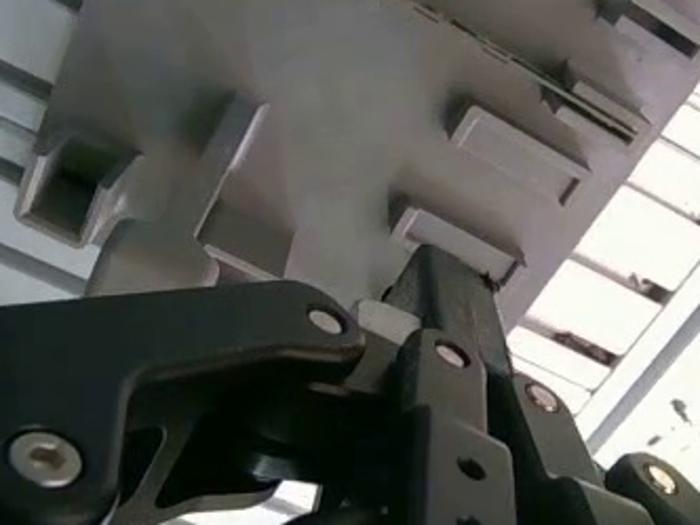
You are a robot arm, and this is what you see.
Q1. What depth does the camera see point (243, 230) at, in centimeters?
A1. 34.3 centimeters

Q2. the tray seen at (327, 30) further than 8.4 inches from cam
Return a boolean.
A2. true

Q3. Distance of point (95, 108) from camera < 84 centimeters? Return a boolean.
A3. true

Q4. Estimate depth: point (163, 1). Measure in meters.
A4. 0.321 meters

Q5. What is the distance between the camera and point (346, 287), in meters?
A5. 0.370 meters

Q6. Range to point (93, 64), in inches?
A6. 13.1 inches

